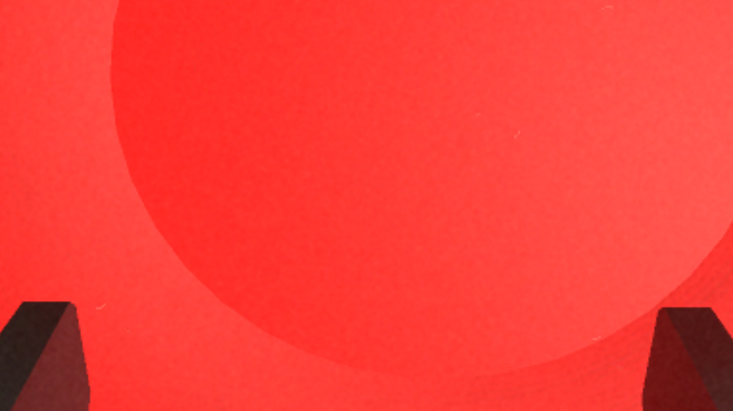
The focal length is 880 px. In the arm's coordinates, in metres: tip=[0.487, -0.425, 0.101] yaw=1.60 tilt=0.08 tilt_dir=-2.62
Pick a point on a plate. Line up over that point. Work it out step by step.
Plate: at (425, 89)
Spot straight below the gripper: (385, 81)
Offset right in the picture ~ 0.009 m
Offset up in the picture ~ -0.001 m
Picture right, in the arm's axes = (cos(yaw), sin(yaw)) = (cos(1.60), sin(1.60)) = (-0.029, 1.000)
Picture up, in the arm's axes = (-sin(yaw), cos(yaw)) = (-1.000, -0.029)
Move = offset right * picture right + offset up * picture up = 0.009 * (-0.029, 1.000) + (-0.001) * (-1.000, -0.029) = (0.001, 0.009) m
Target = tip + move = (0.487, -0.425) + (0.001, 0.009) = (0.488, -0.416) m
Length of the move = sqrt(0.001**2 + 0.009**2) = 0.009 m
Lined up before the move (within 0.02 m)? 0.009 < 0.02, so yes
